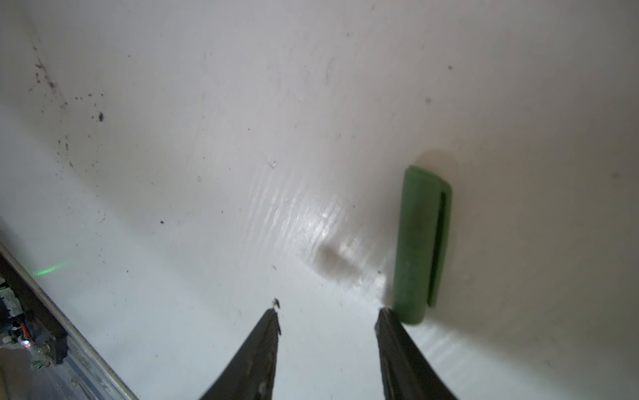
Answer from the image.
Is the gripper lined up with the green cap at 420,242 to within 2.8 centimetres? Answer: No.
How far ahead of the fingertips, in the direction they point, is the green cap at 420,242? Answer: Approx. 0.6 centimetres.
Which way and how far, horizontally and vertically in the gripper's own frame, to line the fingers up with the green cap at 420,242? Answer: 3.6 centimetres right; 3.4 centimetres up.
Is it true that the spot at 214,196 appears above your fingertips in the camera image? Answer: Yes.
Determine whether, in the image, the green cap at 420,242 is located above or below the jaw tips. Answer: Above.
